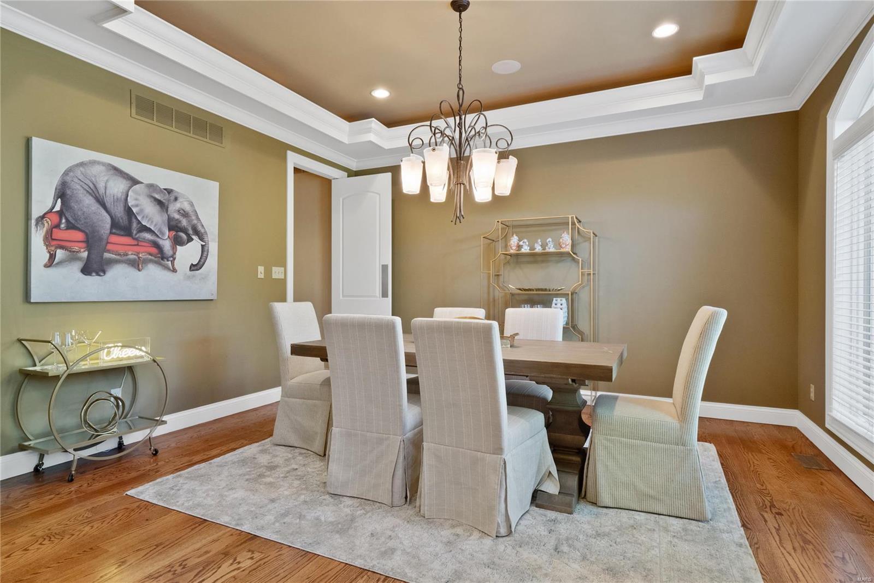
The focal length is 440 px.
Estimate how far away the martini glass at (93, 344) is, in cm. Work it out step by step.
Edges: (101, 331), (82, 360)
Actual size ≈ 21.7 cm
Size in the image = √((101 − 82)² + (360 − 331)²) = 35 px
Distance from the camera = focal length × actual size / size in the image = 440 × 21.7 / 35 = 272.8 cm
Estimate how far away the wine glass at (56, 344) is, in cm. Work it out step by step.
Edges: (55, 332), (57, 364)
Actual size ≈ 19.5 cm
Size in the image = √((57 − 55)² + (364 − 332)²) = 32 px
Distance from the camera = focal length × actual size / size in the image = 440 × 19.5 / 32 = 268.1 cm
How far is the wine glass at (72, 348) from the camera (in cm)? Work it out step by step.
Edges: (73, 329), (73, 360)
Actual size ≈ 19.4 cm
Size in the image = 360 − 329 = 31 px
Distance from the camera = focal length × actual size / size in the image = 440 × 19.4 / 31 = 275.4 cm
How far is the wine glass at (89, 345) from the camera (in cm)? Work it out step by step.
Edges: (102, 331), (82, 361)
Actual size ≈ 21.9 cm
Size in the image = √((102 − 82)² + (361 − 331)²) = 36 px
Distance from the camera = focal length × actual size / size in the image = 440 × 21.9 / 36 = 267.7 cm
